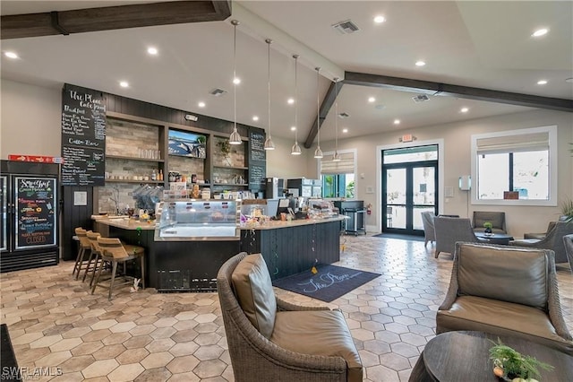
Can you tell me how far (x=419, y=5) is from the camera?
3.49m

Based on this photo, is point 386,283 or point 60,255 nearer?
point 386,283

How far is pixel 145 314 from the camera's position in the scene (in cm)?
318

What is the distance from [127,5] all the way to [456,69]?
5.40 m

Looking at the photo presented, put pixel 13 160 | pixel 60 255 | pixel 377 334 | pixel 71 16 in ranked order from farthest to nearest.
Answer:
pixel 60 255, pixel 13 160, pixel 71 16, pixel 377 334

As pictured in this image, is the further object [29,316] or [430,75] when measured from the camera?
[430,75]

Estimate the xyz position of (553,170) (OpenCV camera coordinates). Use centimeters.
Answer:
(638, -48, 663)

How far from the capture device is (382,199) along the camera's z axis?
9547 millimetres

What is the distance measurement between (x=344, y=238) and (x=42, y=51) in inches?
308

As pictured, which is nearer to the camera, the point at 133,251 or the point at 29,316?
the point at 29,316

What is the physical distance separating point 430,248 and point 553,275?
4.79m

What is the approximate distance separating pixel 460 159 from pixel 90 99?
9361 millimetres

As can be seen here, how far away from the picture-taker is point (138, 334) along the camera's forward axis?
2.73 metres

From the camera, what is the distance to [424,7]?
3.52m

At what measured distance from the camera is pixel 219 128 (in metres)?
8.06

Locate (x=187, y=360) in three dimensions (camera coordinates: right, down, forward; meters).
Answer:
(-0.82, 1.40, 2.31)

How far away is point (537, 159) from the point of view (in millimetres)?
6953

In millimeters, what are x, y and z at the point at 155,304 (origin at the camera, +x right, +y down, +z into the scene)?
(-1632, 1409, 3459)

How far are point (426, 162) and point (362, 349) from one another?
764cm

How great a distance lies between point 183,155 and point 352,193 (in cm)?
605

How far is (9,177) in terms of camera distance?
4.74m

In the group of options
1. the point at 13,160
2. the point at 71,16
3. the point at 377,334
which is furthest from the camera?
the point at 13,160

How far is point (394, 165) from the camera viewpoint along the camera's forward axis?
9.34 m
